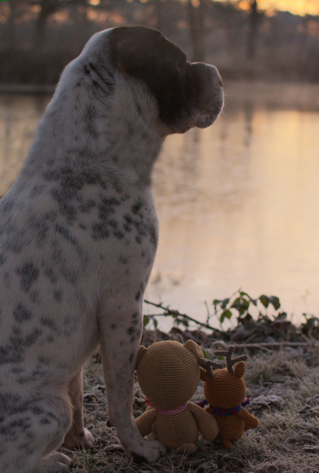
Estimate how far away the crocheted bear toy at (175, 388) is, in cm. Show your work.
Opposite edges: (189, 339), (189, 452)
Real size ≈ 34.8 cm
Apparent size = 452 - 339 = 113 px
Focal length ≈ 470 px
Depth = focal length × real size / apparent size = 470 × 34.8 / 113 = 144.7 cm
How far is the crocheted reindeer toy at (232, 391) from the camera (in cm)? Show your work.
Opposite edges: (214, 351), (230, 448)
Real size ≈ 31.3 cm
Apparent size = √((230 - 214)² + (448 - 351)²) = 98 px
Depth = focal length × real size / apparent size = 470 × 31.3 / 98 = 150.1 cm
